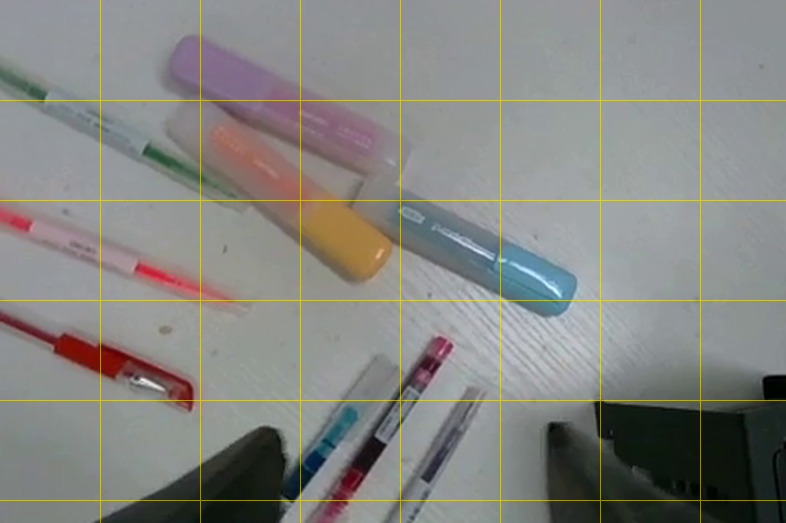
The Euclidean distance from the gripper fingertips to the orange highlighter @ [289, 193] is 8.5 in.
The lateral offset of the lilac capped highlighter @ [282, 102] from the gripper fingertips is 2.7 in to the left.
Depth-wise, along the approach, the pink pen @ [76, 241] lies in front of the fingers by 6.4 in.
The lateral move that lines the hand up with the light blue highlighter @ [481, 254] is 1.0 in to the right.
